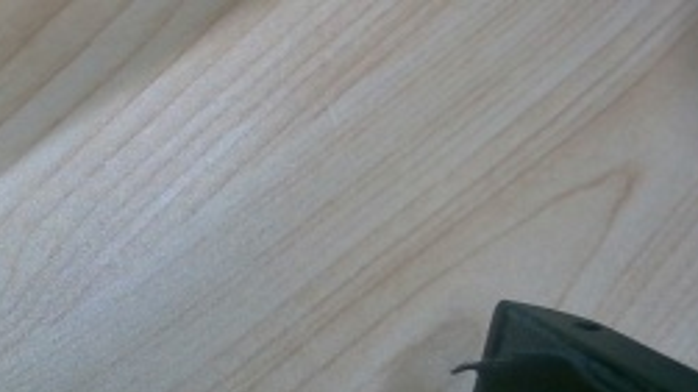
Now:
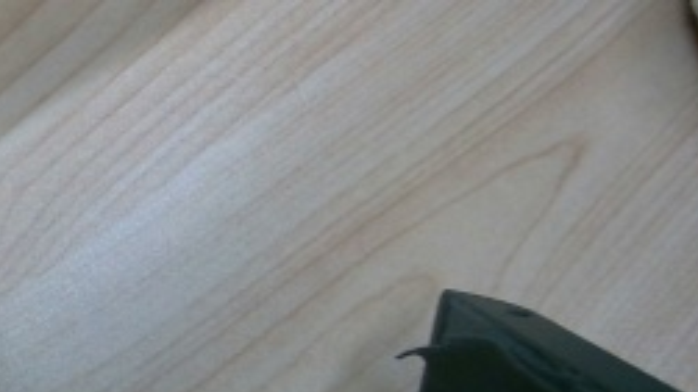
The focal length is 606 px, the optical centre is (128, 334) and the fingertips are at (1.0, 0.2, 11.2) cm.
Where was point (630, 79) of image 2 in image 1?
[683, 101]
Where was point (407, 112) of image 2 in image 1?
[445, 138]
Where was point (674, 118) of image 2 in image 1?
out of view
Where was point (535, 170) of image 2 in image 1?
[584, 203]
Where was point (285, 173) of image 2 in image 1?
[316, 207]
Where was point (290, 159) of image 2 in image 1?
[322, 191]
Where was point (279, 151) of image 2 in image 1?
[310, 182]
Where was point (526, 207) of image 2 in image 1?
[577, 244]
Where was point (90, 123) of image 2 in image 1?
[106, 151]
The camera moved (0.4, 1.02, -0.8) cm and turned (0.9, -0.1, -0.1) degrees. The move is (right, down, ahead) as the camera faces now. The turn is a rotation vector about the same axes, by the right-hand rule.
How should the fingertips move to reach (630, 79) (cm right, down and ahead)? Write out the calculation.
In image 1: (683, 101)
Lens distortion: small
With the camera's turn undone = (683, 101) rotated by (-0.9, 0.1, 0.1) degrees = (682, 112)
Parallax in x = 682 - 630 = 52 px
Pixels from centre = 682 - 128 = 554 px
Depth = (focal length × move right - pixels from centre × move ahead) / parallax = (606 × 0.4 - 554 × (-0.8)) / 52 = (242.4 - (-443.2)) / 52 = 685.6 / 52 = 13.2 cm
Right of the camera ≈ 11.1 cm
Down from the camera ≈ -5.6 cm
Offset = (right, down, depth) - fingertips = (11.1, -5.6, 13.2) - (1.0, 0.2, 11.2) = (10.1, -5.8, 2.0) cm
Between the fingers? no
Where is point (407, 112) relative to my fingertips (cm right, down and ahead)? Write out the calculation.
In image 1: (445, 138)
Lens distortion: small
With the camera's turn undone = (445, 138) rotated by (-0.9, 0.1, 0.1) degrees = (445, 149)
Parallax in x = 445 - 407 = 38 px
Pixels from centre = 445 - 128 = 317 px
Depth = (focal length × move right - pixels from centre × move ahead) / parallax = (606 × 0.4 - 317 × (-0.8)) / 38 = (242.4 - (-253.6)) / 38 = 496 / 38 = 13.1 cm
Right of the camera = (x - centre x) × depth / focal length = (407 - 128) × 13.1 / 606 = 6.0 cm
Down from the camera = (y - centre y) × depth / focal length = (112 - 334) × 13.1 / 606 = -4.8 cm
Offset = (right, down, depth) - fingertips = (6.0, -4.8, 13.1) - (1.0, 0.2, 11.2) = (5.0, -5.0, 1.9) cm
Between the fingers? no
